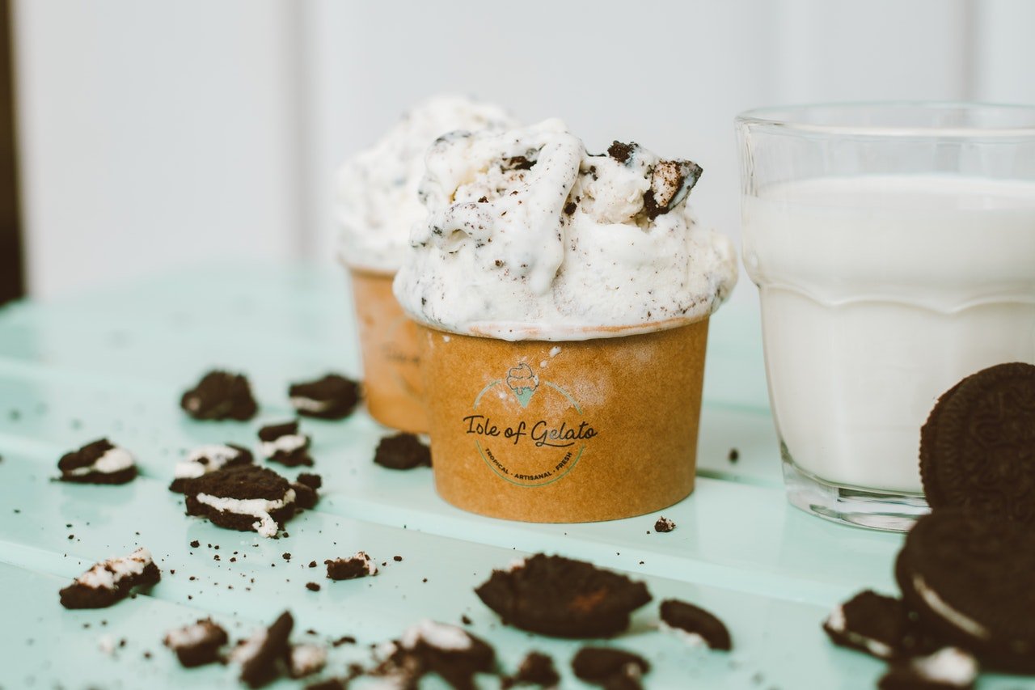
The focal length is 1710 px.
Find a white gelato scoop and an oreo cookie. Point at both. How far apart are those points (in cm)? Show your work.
White gelato scoop: pixel (559, 239), depth ≈ 41.8 cm
Oreo cookie: pixel (562, 597), depth ≈ 37.6 cm
Offset across the image ≈ 8.1 cm
Depth offset = 41.8 − 37.6 = 4.2 cm
Straight-line distance = √(offset across the image² + depth offset²) = √(8.1² + 4.2²) = 9.1 cm
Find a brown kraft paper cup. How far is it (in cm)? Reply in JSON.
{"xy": [565, 421], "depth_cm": 42.8}
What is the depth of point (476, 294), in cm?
42.4
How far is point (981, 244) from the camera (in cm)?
40.6
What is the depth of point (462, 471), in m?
0.445
